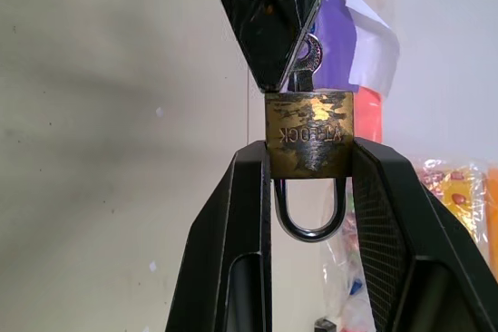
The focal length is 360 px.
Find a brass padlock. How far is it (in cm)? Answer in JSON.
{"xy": [309, 123], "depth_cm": 9.5}
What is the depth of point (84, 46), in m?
0.181
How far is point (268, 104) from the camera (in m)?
0.094
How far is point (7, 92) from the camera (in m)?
0.147
